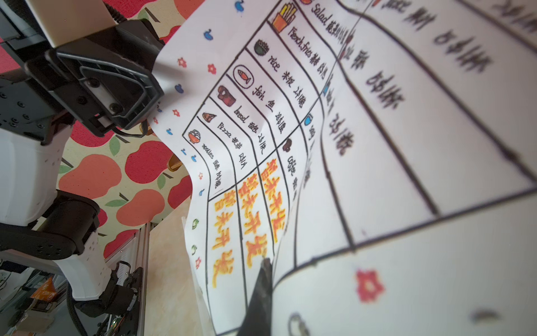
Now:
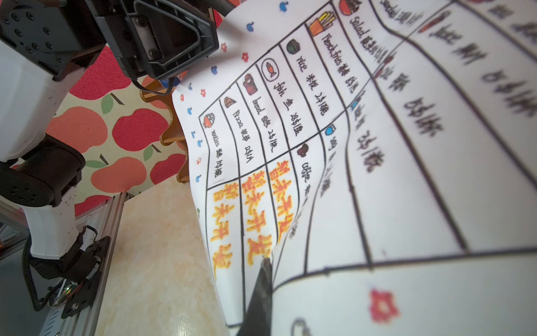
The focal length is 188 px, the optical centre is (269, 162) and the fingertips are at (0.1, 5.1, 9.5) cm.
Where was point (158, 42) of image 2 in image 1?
[115, 97]
